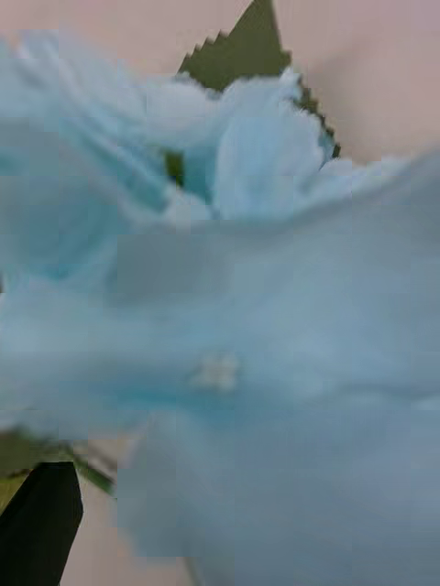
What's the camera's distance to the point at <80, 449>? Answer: 157 mm
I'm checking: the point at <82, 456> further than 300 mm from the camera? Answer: Nope
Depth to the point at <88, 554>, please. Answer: 171 mm
